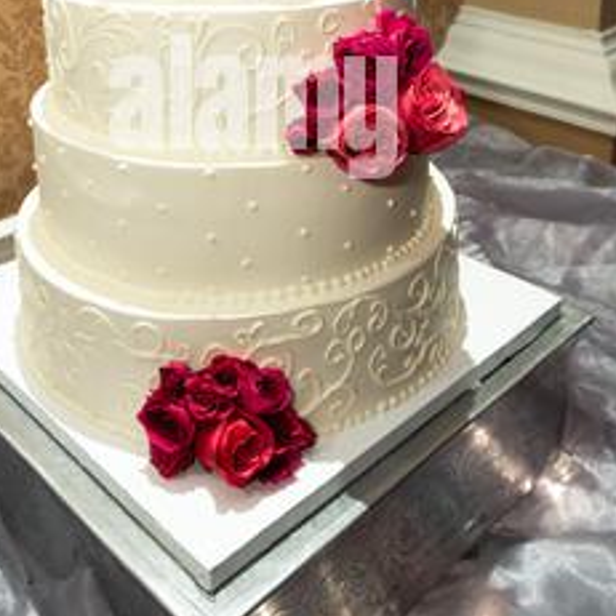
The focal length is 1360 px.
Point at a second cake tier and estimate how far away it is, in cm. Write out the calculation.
Location: (220, 214)
Endpoints: (44, 204), (433, 230)
Size in the image = sqrt((433 - 44)^2 + (230 - 204)^2) = 390 px
Actual size: about 28.6 cm
Distance = focal length * actual size / size in the image = 1360 * 28.6 / 390 = 99.7 cm
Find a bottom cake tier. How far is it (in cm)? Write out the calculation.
Location: (300, 337)
Endpoints: (22, 348), (460, 321)
Size in the image = sqrt((460 - 22)^2 + (348 - 321)^2) = 439 px
Actual size: about 33.2 cm
Distance = focal length * actual size / size in the image = 1360 * 33.2 / 439 = 102.9 cm
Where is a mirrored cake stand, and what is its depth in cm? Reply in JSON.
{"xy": [257, 550], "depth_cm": 94.5}
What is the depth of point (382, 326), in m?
1.03
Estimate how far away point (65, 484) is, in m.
1.01
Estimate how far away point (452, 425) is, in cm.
106.8
